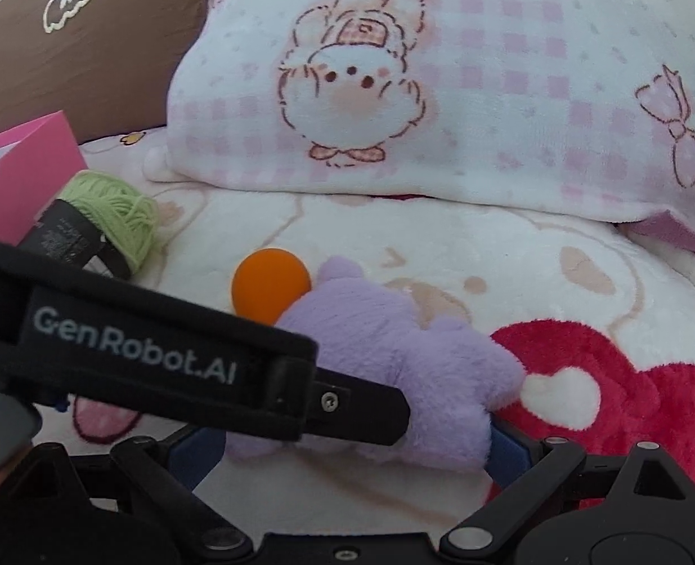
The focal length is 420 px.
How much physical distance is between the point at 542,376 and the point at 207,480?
138 millimetres

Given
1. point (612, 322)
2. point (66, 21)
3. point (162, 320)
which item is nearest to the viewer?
point (162, 320)

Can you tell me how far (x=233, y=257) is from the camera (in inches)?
9.16

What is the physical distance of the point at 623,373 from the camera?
0.146 m

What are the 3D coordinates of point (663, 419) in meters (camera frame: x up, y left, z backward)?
(-0.051, -0.127, -0.127)

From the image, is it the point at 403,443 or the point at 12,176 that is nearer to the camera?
the point at 403,443

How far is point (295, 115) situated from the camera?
253mm

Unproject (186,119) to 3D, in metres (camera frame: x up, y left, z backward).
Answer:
(0.123, 0.118, -0.281)

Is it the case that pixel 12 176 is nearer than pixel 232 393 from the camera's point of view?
No

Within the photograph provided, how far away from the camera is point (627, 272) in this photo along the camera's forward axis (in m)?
0.186

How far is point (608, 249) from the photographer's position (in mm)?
200

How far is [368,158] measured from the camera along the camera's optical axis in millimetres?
251

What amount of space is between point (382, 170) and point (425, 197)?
0.031 meters

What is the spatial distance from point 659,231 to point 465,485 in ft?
0.590

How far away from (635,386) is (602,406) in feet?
0.068

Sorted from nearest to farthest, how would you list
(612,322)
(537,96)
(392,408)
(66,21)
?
(392,408), (612,322), (537,96), (66,21)

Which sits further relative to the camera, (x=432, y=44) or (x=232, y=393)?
(x=432, y=44)

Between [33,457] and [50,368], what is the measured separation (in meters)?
0.035

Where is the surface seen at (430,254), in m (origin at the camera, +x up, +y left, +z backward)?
(0.014, -0.042, -0.212)

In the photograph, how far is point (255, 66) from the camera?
25.4 centimetres

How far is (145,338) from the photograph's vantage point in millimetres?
60

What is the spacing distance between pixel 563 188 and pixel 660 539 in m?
0.210

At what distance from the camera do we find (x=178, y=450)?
8.5 centimetres
